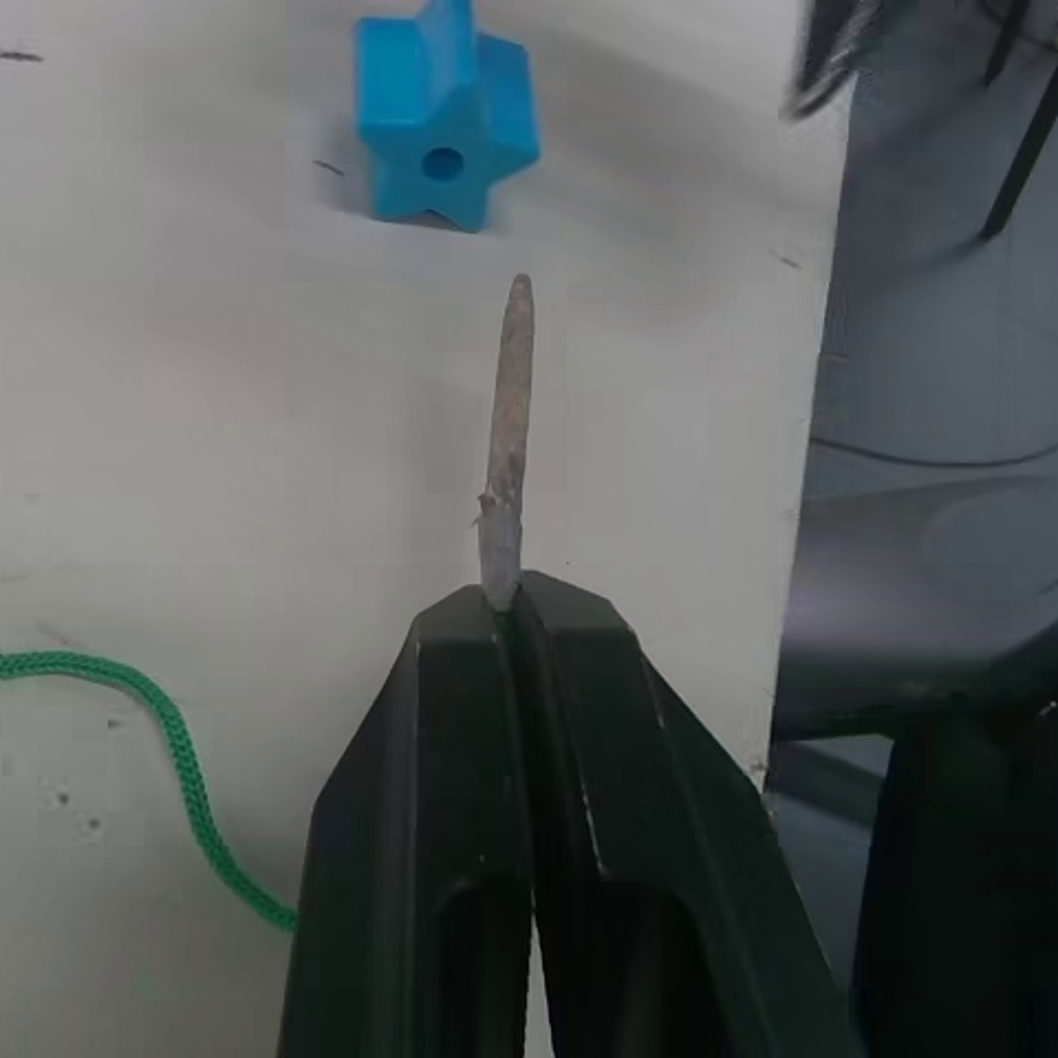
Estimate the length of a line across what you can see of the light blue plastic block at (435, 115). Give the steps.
True size: about 3.1 cm
Endpoints: (358, 115), (534, 115)
Size in the image = 534 - 358 = 176 px
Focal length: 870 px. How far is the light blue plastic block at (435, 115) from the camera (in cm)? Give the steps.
Depth = focal length * true size / size in the image = 870 * 3.1 / 176 = 15.3 cm
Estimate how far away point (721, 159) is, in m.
0.20
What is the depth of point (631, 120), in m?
0.20
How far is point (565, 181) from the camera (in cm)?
18.1
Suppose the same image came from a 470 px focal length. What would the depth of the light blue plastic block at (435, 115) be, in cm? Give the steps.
Depth = focal length * true size / size in the image = 470 * 3.1 / 176 = 8.3 cm
